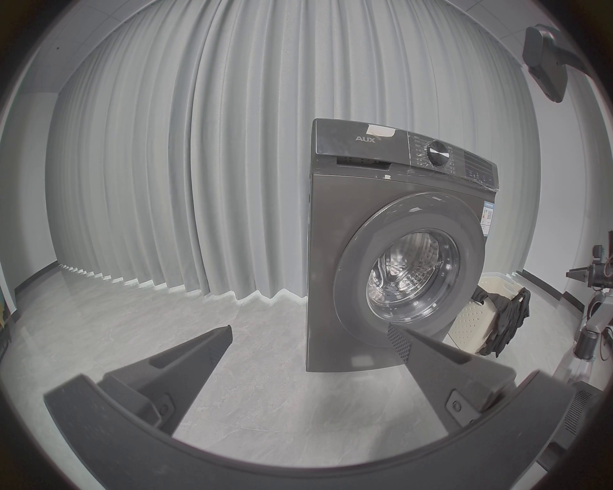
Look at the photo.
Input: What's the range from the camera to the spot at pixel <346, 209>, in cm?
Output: 35.9 centimetres
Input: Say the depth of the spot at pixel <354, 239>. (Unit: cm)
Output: 35.1 centimetres
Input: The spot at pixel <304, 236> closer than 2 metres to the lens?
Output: Yes
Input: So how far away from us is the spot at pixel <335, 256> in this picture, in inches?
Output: 15.6 inches
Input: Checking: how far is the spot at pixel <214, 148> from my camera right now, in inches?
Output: 29.4 inches
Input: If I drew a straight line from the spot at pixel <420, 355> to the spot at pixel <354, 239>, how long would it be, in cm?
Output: 30.0 centimetres
